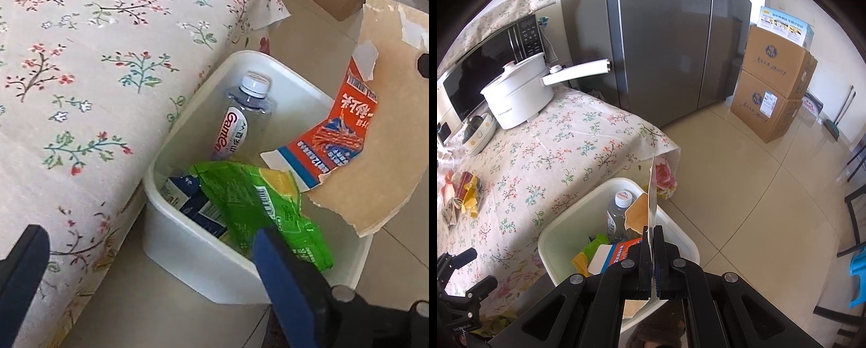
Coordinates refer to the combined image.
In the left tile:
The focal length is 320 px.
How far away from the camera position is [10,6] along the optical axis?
22.2 centimetres

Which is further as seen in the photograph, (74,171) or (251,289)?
(251,289)

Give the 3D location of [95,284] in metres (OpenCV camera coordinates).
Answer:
(-0.113, 0.113, 0.291)

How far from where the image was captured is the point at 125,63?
22.4cm

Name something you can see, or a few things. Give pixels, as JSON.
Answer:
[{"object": "green snack bag", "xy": [260, 205]}, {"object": "white bin", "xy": [195, 251]}, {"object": "water bottle", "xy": [242, 126]}]

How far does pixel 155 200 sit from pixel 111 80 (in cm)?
9.5

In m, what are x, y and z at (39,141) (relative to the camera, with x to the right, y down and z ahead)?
(-0.109, -0.020, 0.178)

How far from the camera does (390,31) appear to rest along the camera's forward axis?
22.3 centimetres

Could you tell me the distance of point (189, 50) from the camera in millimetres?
247

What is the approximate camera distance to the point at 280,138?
1.348 feet

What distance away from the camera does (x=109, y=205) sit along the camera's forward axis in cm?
18.0

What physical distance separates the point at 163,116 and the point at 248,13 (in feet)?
0.674

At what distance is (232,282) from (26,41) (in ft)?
0.973

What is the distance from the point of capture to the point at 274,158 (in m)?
0.303

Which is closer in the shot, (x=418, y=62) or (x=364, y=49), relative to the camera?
(x=418, y=62)

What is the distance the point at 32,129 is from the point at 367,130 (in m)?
0.265

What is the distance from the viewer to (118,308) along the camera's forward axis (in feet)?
1.401

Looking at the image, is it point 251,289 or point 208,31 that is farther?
point 251,289
